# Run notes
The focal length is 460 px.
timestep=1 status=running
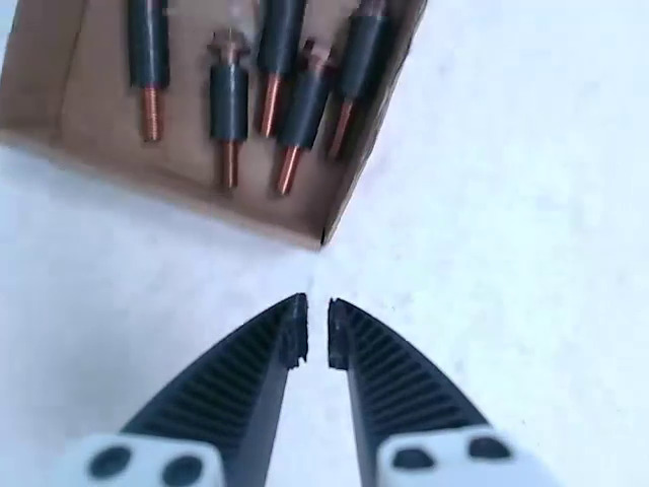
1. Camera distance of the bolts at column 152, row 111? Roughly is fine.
22cm
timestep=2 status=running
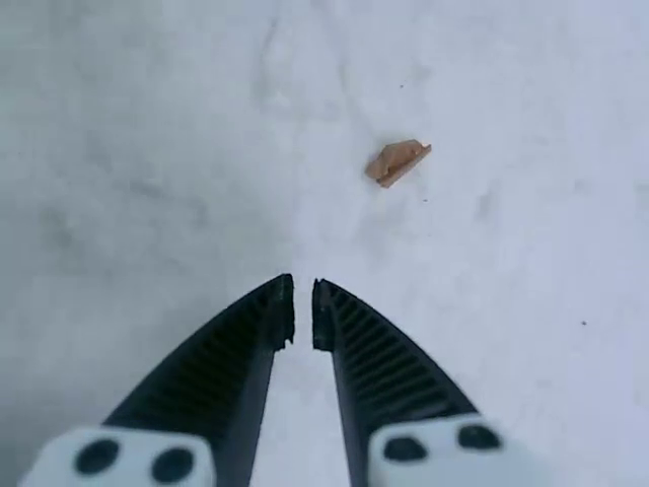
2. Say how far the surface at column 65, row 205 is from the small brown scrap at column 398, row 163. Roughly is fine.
12cm
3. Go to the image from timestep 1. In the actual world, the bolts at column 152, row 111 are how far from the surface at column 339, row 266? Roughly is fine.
12cm
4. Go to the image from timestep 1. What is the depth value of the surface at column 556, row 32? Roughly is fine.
21cm
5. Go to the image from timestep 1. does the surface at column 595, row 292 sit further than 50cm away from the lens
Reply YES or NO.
NO
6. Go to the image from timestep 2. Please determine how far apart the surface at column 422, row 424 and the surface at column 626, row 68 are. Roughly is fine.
17cm
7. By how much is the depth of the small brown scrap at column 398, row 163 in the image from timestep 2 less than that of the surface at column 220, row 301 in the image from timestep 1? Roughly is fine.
7cm
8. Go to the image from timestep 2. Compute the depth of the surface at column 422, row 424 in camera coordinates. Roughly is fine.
8cm
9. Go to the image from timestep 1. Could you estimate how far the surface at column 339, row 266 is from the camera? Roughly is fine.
24cm
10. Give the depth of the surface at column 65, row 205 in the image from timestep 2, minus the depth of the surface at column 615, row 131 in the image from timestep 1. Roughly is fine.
-6cm
